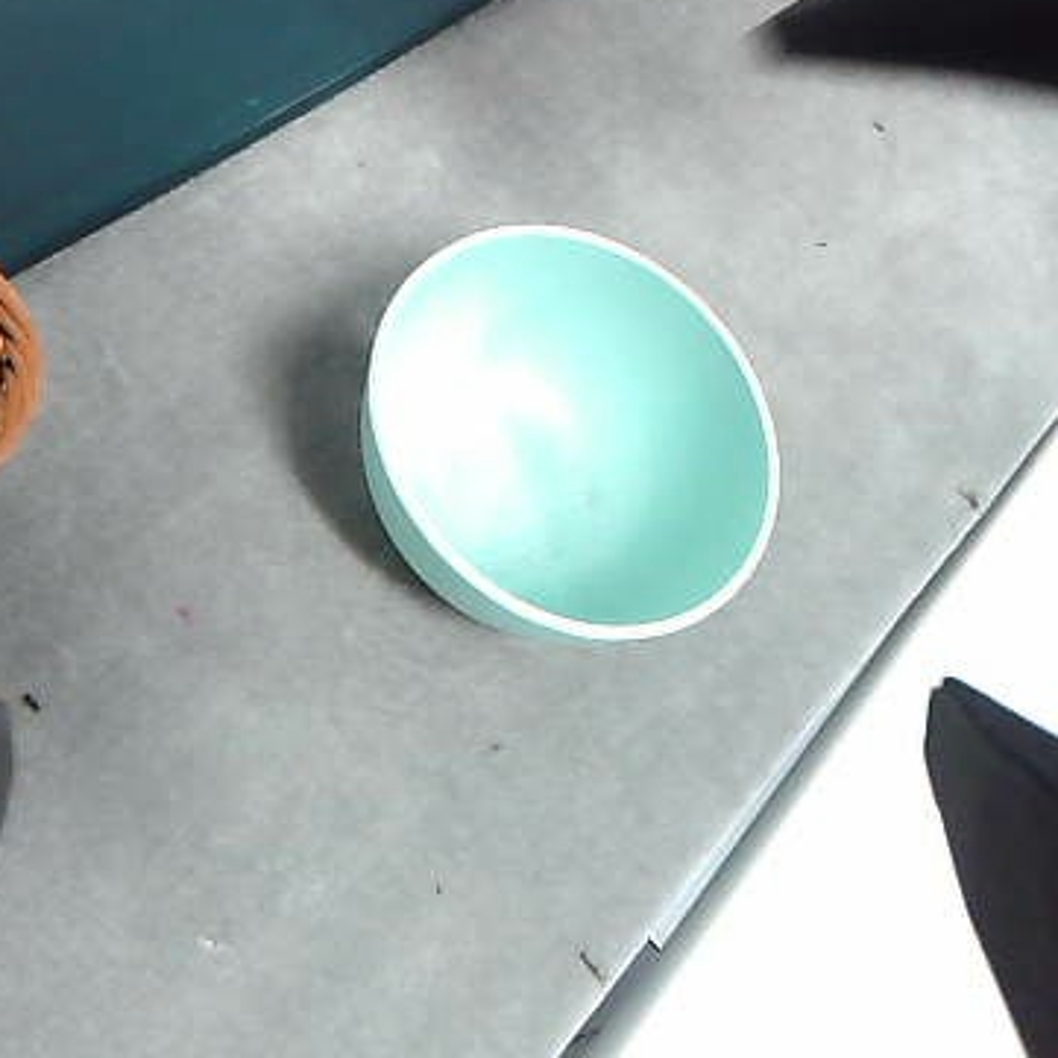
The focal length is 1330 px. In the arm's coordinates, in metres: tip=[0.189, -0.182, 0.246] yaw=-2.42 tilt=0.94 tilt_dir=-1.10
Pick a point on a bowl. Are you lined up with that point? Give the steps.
Bowl: at (570, 435)
Going straight down, the gripper lands at: (169, 1014)
Error right in the picture: about 0.106 m
Error up in the picture: about 0.170 m
Picture right, in the arm's axes = (cos(yaw), sin(yaw)) = (cos(-2.42), sin(-2.42)) = (-0.751, -0.661)
Picture up, in the arm's axes = (-sin(yaw), cos(yaw)) = (0.661, -0.751)
Move = error right * picture right + error up * picture up = 0.106 * (-0.751, -0.661) + 0.170 * (0.661, -0.751) = (0.033, -0.198) m
Target = tip + move = (0.189, -0.182) + (0.033, -0.198) = (0.222, -0.380) m
Length of the move = sqrt(0.033^2 + (-0.198)^2) = 0.201 m
Lined up (within 0.02 m)? 0.201 >= 0.02, so no
